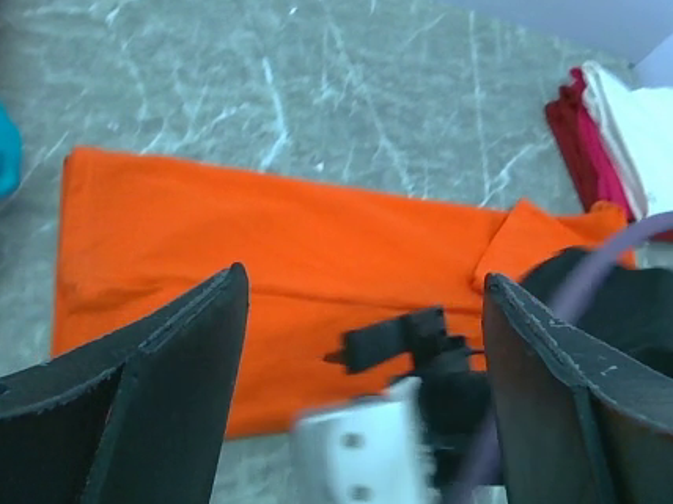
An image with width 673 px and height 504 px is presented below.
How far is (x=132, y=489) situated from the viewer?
0.091m

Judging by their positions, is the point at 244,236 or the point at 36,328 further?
the point at 244,236

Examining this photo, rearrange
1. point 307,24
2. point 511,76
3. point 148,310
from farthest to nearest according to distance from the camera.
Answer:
point 511,76, point 307,24, point 148,310

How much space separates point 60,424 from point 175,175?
1.441 feet

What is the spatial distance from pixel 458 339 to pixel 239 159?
10.58 inches

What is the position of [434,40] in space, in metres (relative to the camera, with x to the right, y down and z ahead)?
(0.121, -0.262, 0.737)

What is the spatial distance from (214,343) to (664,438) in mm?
91

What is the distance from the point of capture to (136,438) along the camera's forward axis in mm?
91

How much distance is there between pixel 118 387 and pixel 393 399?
182 millimetres

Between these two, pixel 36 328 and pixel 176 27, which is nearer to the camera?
pixel 36 328

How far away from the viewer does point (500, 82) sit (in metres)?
0.759

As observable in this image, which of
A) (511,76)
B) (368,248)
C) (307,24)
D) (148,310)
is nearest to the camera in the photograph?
(148,310)

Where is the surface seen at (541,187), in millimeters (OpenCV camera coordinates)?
(240, -75, 699)

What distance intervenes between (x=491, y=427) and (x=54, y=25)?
1.525 ft

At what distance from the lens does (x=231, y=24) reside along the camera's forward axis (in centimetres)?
60.0

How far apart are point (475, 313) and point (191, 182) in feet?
0.902

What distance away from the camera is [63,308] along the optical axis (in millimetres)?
413

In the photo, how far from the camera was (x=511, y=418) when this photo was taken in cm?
11.5

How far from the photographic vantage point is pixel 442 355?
324mm

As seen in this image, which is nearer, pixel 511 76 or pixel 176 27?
pixel 176 27

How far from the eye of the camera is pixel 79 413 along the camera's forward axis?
0.246 ft

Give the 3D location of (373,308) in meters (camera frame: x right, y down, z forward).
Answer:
(0.032, 0.046, 0.517)

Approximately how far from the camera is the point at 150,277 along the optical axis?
44.6 centimetres
